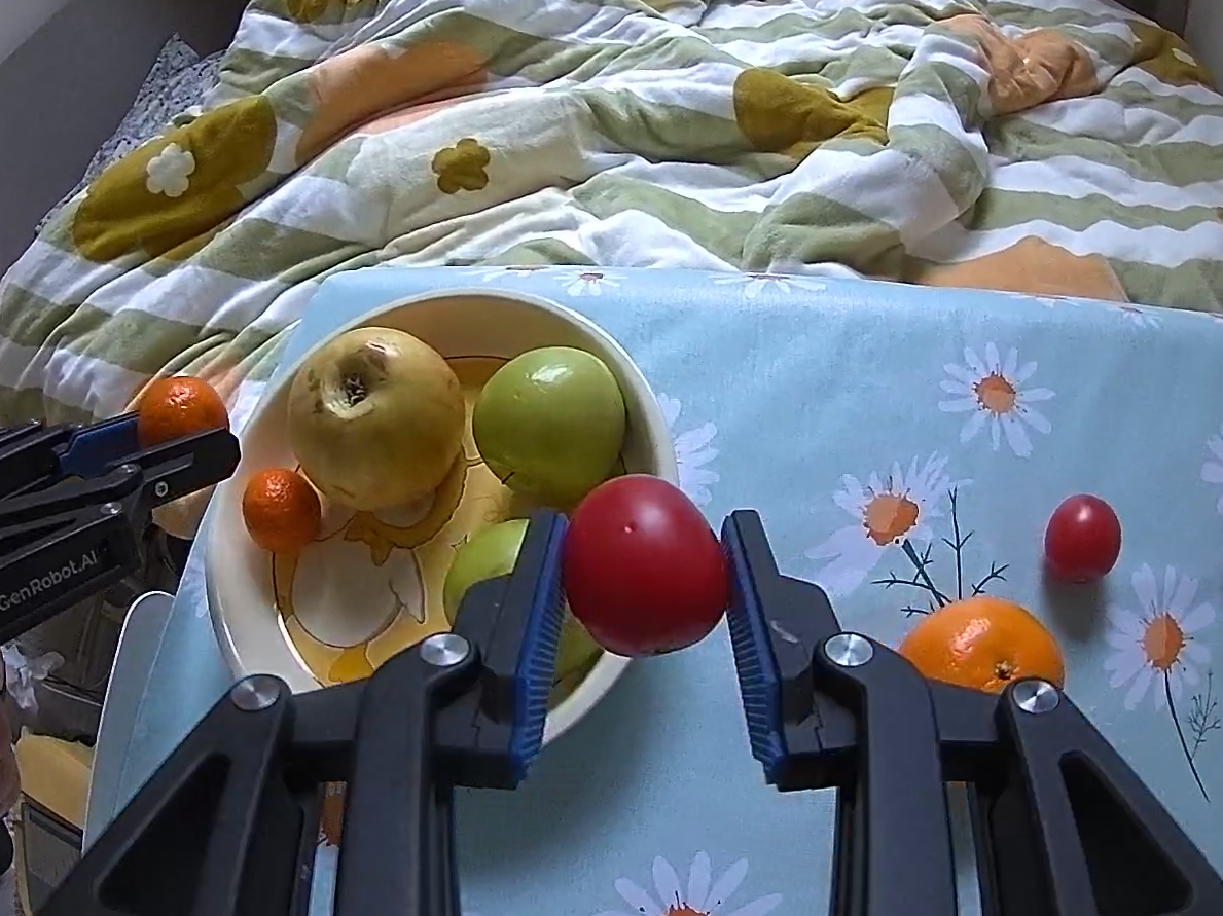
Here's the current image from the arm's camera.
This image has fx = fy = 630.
In camera terms, the target is the plate seen at <320, 614>: what left/right, up/down and forward/back move should the green apple seen at <548, 418> make to get there? (Unit: centimetres) Round it. Positive means right and down and forward.
[-10, +8, +2]
With fingers that open to 2.4 cm, is the green apple too wide for the gripper to close around it?
yes
